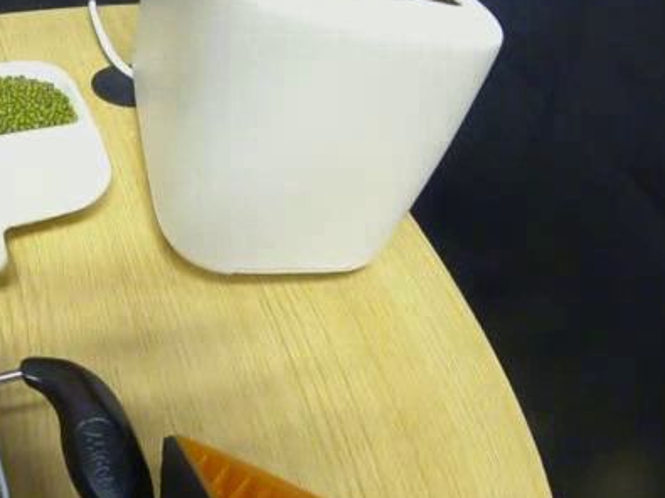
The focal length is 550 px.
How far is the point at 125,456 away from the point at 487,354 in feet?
0.772

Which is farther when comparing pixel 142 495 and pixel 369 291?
pixel 369 291

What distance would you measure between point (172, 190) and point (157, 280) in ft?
0.169

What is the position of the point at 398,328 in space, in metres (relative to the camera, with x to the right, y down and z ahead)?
(0.038, 0.046, 0.298)

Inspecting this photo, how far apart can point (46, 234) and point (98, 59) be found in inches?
8.38

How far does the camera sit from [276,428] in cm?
23.3

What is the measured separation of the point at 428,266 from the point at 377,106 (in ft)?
0.486

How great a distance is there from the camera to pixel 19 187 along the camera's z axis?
253 millimetres

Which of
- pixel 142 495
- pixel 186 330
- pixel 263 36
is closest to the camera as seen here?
pixel 142 495

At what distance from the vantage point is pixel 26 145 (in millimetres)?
275

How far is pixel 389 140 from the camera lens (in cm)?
23.4

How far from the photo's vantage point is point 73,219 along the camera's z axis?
26.6 centimetres

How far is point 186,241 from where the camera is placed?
25.7cm

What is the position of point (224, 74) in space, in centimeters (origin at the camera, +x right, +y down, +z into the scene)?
(-3.4, -7.1, 19.1)

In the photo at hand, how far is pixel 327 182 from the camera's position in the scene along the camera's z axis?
245 mm

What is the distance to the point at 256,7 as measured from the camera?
0.555 feet

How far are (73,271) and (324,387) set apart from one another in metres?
0.137

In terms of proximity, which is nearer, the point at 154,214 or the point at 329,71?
the point at 329,71

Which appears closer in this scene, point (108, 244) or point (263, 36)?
point (263, 36)

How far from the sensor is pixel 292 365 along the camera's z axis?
0.257 metres

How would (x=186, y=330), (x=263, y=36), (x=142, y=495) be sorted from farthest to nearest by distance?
(x=186, y=330), (x=263, y=36), (x=142, y=495)

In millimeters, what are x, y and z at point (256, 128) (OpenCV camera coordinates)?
(-27, -52, 210)

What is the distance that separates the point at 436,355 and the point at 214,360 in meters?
0.124
